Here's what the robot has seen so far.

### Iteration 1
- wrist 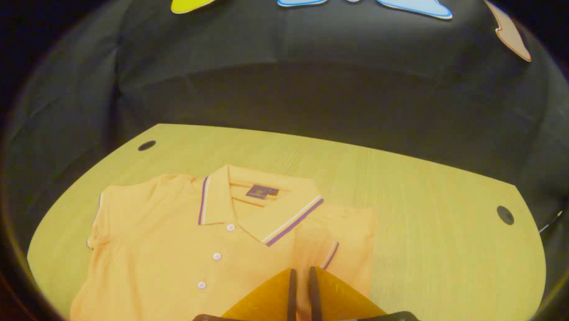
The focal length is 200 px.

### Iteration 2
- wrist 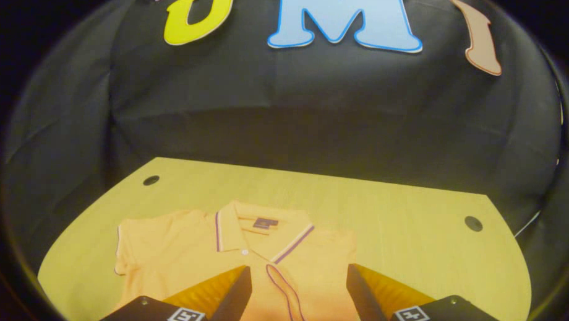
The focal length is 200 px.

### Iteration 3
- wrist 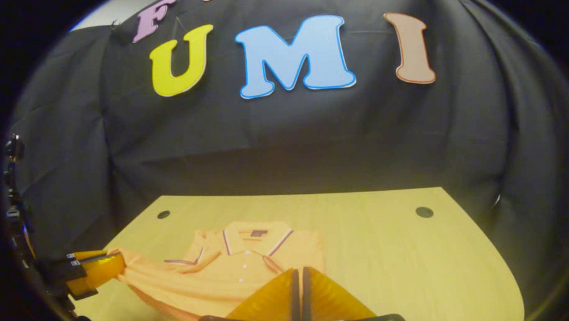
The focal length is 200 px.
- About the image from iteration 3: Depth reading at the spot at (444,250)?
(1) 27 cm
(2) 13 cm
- (1)
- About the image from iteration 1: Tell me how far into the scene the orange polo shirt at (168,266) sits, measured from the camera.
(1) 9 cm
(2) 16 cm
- (2)

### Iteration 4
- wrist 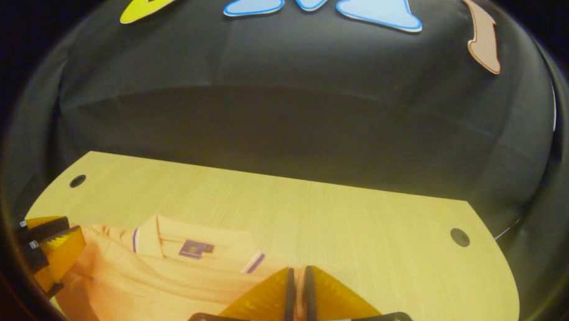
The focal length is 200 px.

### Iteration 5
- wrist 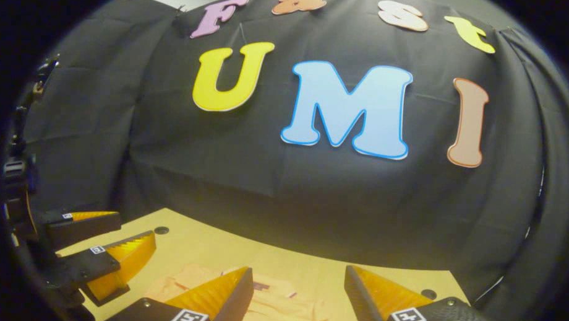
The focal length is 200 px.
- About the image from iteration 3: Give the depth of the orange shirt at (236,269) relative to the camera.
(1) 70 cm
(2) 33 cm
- (2)
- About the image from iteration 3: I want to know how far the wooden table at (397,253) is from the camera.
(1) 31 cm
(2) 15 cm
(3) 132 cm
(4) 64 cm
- (1)
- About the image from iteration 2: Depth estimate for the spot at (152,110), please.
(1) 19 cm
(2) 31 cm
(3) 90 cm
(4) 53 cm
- (4)
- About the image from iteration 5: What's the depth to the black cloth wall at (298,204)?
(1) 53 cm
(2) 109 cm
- (1)
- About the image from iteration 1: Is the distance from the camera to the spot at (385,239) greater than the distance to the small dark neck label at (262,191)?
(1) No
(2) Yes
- (1)
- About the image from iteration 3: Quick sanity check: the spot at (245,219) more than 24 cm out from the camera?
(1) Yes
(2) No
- (1)
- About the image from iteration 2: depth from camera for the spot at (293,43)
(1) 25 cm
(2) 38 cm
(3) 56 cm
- (2)
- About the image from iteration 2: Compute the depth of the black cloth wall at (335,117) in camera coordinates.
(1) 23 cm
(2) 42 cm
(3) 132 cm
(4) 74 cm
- (2)
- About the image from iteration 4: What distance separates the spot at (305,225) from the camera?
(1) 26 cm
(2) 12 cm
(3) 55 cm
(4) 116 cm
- (1)
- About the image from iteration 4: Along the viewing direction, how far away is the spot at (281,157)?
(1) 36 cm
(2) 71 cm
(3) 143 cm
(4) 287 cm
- (1)
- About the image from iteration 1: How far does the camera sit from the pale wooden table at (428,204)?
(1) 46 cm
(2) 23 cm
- (2)
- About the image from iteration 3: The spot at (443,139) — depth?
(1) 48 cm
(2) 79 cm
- (1)
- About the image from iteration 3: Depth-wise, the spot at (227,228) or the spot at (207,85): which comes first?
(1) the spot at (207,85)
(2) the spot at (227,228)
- (2)
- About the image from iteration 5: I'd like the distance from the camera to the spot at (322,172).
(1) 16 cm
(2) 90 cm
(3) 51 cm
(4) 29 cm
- (3)
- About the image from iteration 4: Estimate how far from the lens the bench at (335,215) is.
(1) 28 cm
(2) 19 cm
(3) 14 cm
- (1)
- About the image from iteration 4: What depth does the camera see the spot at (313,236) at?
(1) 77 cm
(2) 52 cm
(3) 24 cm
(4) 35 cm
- (3)
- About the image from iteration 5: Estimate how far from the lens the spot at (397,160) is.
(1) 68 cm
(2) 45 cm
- (2)
